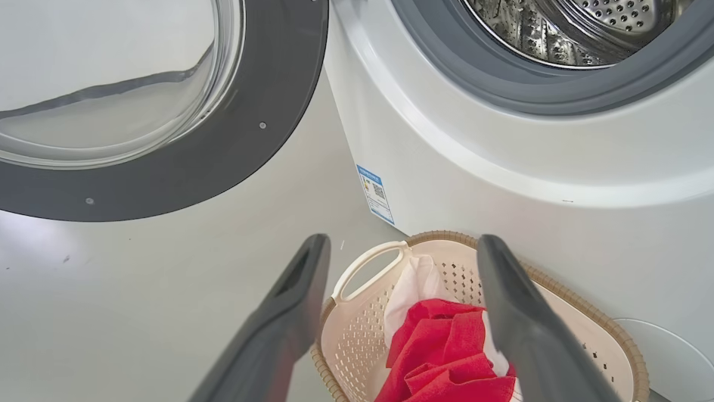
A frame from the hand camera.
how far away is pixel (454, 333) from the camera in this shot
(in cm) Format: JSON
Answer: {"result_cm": 37.6}
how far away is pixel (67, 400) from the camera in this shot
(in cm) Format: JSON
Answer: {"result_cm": 61.7}
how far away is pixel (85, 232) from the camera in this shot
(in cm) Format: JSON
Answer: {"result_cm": 100.1}
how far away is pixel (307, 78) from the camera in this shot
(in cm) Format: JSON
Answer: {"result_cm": 46.7}
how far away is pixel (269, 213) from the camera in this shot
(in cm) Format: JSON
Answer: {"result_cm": 89.3}
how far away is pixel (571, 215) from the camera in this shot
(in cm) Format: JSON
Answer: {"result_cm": 33.8}
